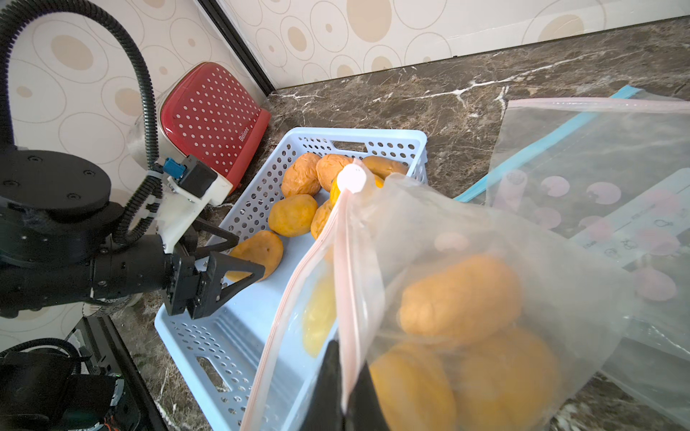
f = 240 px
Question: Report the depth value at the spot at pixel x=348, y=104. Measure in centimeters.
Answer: 54.6 centimeters.

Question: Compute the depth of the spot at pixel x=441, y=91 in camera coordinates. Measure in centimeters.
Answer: 43.2 centimeters.

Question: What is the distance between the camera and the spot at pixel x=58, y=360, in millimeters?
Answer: 343 millimeters.

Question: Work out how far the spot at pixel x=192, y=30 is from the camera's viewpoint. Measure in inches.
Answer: 25.8 inches.

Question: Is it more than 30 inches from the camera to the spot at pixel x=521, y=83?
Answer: No.

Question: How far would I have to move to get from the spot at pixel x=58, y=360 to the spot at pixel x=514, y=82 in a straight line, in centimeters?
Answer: 77.1 centimeters.

